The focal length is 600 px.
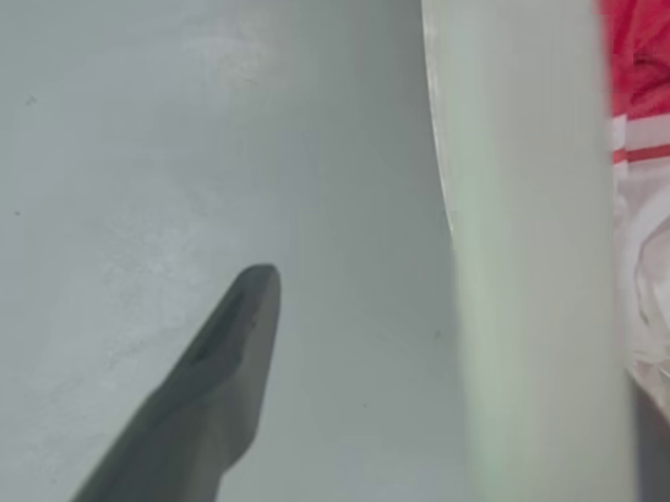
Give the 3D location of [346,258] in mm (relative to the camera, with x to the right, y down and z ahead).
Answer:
(4, 3, 226)

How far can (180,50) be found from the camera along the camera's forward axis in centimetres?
21.0

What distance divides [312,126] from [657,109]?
11.5 cm

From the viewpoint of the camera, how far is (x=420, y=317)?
9.10 inches

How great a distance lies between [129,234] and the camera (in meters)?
0.22

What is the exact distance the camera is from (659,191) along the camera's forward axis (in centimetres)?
16.9

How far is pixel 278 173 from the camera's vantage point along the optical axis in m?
0.22

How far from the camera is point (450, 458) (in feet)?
0.79

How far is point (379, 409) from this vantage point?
0.779ft

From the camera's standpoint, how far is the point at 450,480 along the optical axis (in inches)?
9.54

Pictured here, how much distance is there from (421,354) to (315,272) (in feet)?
0.17

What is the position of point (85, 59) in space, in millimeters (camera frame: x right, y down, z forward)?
(-83, -65, 212)

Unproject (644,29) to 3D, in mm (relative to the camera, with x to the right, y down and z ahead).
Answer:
(88, -63, 159)

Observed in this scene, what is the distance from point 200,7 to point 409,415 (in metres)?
0.17

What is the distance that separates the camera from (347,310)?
231 millimetres

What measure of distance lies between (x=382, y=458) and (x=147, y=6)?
186mm

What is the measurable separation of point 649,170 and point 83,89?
187 mm
